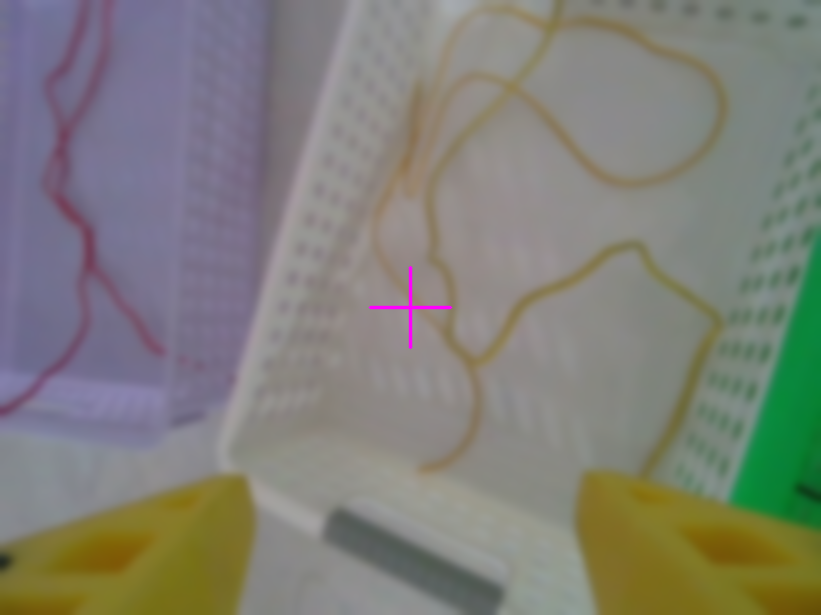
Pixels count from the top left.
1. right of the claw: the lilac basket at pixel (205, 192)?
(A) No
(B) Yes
A
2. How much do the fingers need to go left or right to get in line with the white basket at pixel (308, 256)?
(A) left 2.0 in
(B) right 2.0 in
A
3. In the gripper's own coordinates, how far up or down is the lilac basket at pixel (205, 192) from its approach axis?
Up 0.3 in.
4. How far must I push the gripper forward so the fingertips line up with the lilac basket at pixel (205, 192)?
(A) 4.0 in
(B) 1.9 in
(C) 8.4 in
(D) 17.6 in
C
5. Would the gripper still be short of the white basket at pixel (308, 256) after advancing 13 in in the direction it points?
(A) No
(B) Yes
A
